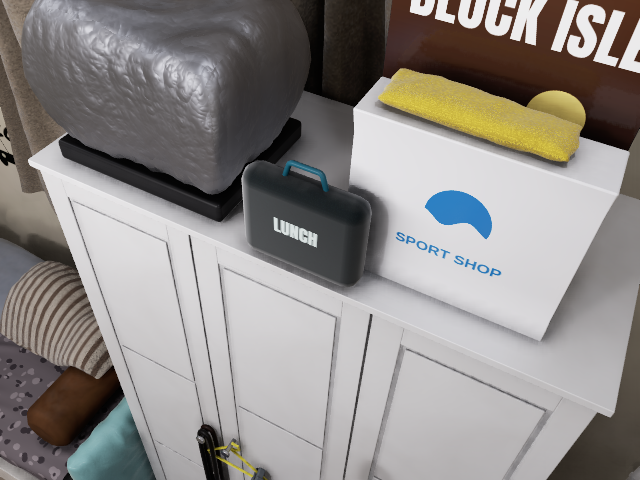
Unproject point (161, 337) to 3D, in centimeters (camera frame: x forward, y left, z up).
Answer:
(160.4, 42.1, -25.9)

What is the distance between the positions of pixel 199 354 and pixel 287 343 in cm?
35.2

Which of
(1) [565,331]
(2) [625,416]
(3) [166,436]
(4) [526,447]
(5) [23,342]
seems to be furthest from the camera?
(5) [23,342]

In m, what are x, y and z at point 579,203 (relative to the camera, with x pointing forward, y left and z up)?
(0.837, -0.360, 0.051)

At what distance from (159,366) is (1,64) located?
1341 millimetres

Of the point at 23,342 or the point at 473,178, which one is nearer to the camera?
the point at 473,178

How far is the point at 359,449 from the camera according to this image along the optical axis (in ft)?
4.832

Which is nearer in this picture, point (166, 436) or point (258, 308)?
point (258, 308)

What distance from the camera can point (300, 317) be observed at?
122.2cm

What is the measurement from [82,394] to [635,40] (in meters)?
2.206

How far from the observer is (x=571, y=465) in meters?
2.246

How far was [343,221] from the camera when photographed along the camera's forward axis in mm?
973

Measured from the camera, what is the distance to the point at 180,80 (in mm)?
996

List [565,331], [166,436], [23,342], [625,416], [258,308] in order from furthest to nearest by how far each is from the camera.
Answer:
[23,342] → [166,436] → [625,416] → [258,308] → [565,331]

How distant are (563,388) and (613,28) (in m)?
0.551

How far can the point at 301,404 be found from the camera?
1.466 meters

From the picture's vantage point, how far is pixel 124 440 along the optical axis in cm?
216.9

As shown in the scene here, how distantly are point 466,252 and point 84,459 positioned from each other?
1.667 m

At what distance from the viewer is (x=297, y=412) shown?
150.5 centimetres

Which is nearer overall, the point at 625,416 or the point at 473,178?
the point at 473,178

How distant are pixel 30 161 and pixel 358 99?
809 mm

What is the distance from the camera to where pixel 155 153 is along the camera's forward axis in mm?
1149

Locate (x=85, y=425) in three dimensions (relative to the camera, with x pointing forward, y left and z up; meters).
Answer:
(2.381, 0.925, -0.732)
